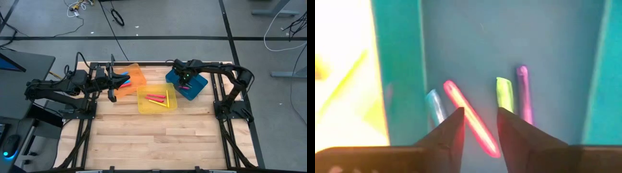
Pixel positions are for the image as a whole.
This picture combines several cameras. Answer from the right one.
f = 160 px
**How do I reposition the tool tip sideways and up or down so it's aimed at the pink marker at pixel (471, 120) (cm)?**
0.6 centimeters left and 2.9 centimeters down should do it.

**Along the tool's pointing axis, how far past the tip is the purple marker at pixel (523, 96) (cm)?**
4.0 centimeters or so.

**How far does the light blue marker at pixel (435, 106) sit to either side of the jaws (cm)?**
Probably 4.1 centimeters left.

